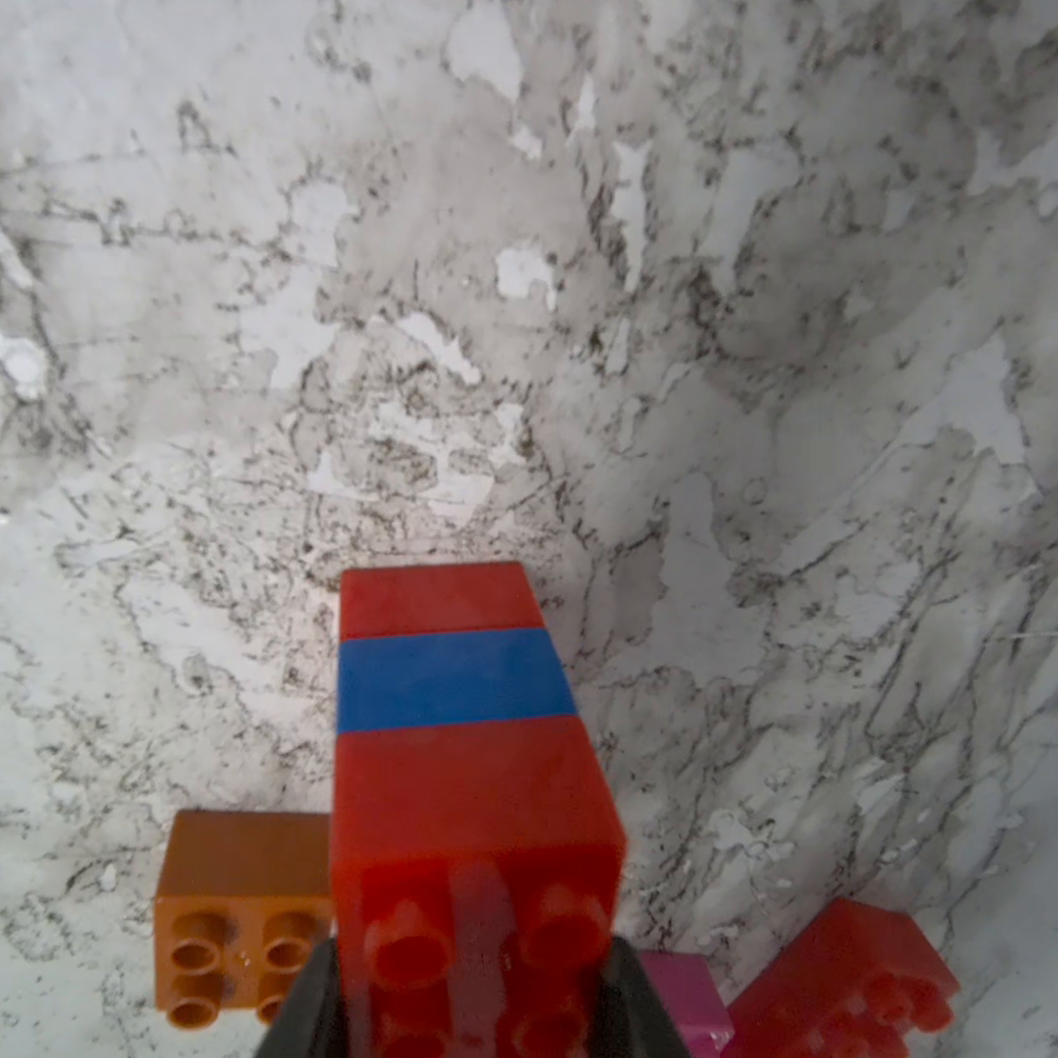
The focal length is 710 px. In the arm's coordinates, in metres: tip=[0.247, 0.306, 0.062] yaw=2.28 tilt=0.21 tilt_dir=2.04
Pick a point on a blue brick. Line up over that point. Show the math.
Blue brick: at (452, 680)
Spot straight below the gripper: (478, 984)
Error right in the picture ≈ 0.000 m
Error up in the picture ≈ 0.033 m
Picture right, in the arm's axes = (cos(yaw), sin(yaw)) = (cos(2.28), sin(2.28)) = (-0.651, 0.759)
Picture up, in the arm's axes = (-sin(yaw), cos(yaw)) = (-0.759, -0.651)
Move = error right × picture right + error up × picture up = 0.000 × (-0.651, 0.759) + 0.033 × (-0.759, -0.651) = (-0.025, -0.021) m
Target = tip + move = (0.247, 0.306) + (-0.025, -0.021) = (0.222, 0.285) m
Length of the move = √((-0.025)² + (-0.021)²) = 0.033 m
Lined up before the move (within 0.02 m)? 0.033 ≥ 0.02, so no
